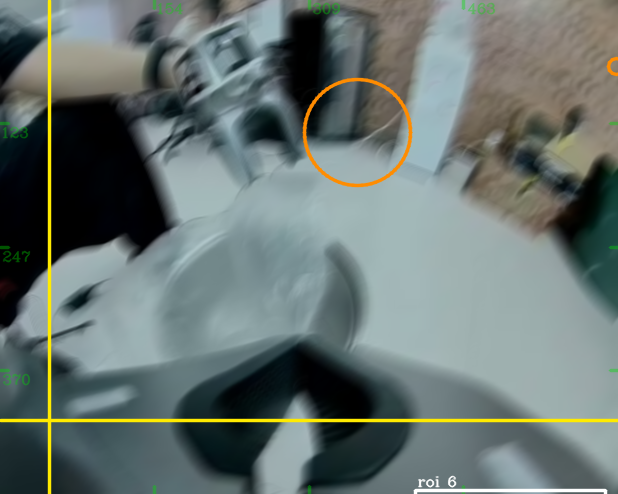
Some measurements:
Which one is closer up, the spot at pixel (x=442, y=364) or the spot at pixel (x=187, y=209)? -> It looks like the spot at pixel (x=442, y=364) is nearer.
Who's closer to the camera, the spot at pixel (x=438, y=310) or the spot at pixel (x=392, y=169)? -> The closer one is the spot at pixel (x=438, y=310).
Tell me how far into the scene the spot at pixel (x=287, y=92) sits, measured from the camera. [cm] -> The camera is 137.9 cm from the spot at pixel (x=287, y=92).
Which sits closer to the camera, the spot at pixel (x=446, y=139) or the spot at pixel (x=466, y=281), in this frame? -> The spot at pixel (x=466, y=281), by the look of it.
